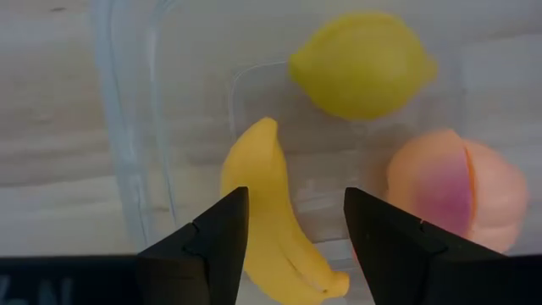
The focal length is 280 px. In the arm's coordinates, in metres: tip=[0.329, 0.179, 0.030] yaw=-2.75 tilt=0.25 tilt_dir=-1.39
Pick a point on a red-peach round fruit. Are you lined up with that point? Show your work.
Red-peach round fruit: at (453, 191)
Where the gripper would land: (289, 185)
Gap right in the image: about 0.058 m
Gap up in the image: about 0.006 m, ignoring height (the point only appears below the landing spot because of the viewpoint)
Image right, in the arm's axes = (cos(yaw), sin(yaw)) = (cos(-2.75), sin(-2.75)) = (-0.924, -0.382)
Image up, in the arm's axes = (-sin(yaw), cos(yaw)) = (0.382, -0.924)
Move = gap right * image right + gap up * image up = 0.058 * (-0.924, -0.382) + 0.006 * (0.382, -0.924) = (-0.051, -0.028) m
New position = tip + move = (0.329, 0.179) + (-0.051, -0.028) = (0.278, 0.151) m
Distance to move = sqrt((-0.051)^2 + (-0.028)^2) = 0.058 m
Lined up (within 0.02 m)? 0.058 >= 0.02, so no
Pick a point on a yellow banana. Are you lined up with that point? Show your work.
Yellow banana: at (262, 211)
Where the gripper would land: (289, 185)
Gap right in the image: about -0.015 m
Gap up in the image: about -0.004 m
Image right, in the arm's axes = (cos(yaw), sin(yaw)) = (cos(-2.75), sin(-2.75)) = (-0.924, -0.382)
Image up, in the arm's axes = (-sin(yaw), cos(yaw)) = (0.382, -0.924)
Move = gap right * image right + gap up * image up = -0.015 * (-0.924, -0.382) + (-0.004) * (0.382, -0.924) = (0.012, 0.009) m
New position = tip + move = (0.329, 0.179) + (0.012, 0.009) = (0.341, 0.188) m
Distance to move = sqrt(0.012^2 + 0.009^2) = 0.015 m
Lined up (within 0.02 m)? 0.015 < 0.02, so yes
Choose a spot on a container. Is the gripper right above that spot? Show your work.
Container: at (126, 127)
Where the gripper would land: (289, 185)
Gap right in the image: about -0.082 m
Gap up in the image: about 0.030 m
Image right, in the arm's axes = (cos(yaw), sin(yaw)) = (cos(-2.75), sin(-2.75)) = (-0.924, -0.382)
Image up, in the arm's axes = (-sin(yaw), cos(yaw)) = (0.382, -0.924)
Move = gap right * image right + gap up * image up = -0.082 * (-0.924, -0.382) + 0.030 * (0.382, -0.924) = (0.087, 0.004) m
New position = tip + move = (0.329, 0.179) + (0.087, 0.004) = (0.416, 0.183) m
Distance to move = sqrt(0.087^2 + 0.004^2) = 0.087 m
Lined up (within 0.02 m)? 0.087 >= 0.02, so no
